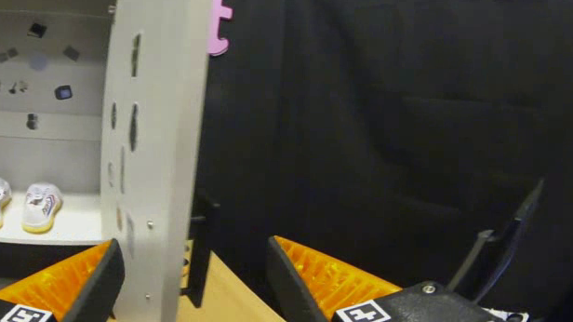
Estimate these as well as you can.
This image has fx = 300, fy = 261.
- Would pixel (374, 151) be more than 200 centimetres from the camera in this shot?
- no
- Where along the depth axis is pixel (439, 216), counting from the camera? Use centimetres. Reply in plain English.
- Roughly 87.4 centimetres from the viewpoint.
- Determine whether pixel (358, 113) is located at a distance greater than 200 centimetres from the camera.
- no
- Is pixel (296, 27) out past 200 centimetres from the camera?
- no
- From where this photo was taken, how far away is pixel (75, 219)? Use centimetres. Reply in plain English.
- The depth is 51.2 centimetres.
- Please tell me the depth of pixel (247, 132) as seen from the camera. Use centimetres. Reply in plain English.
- It's roughly 111.7 centimetres from the lens.
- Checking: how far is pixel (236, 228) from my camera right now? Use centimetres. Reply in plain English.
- Roughly 119.3 centimetres from the viewpoint.
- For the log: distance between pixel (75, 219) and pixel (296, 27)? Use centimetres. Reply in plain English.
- It's about 111.3 centimetres.
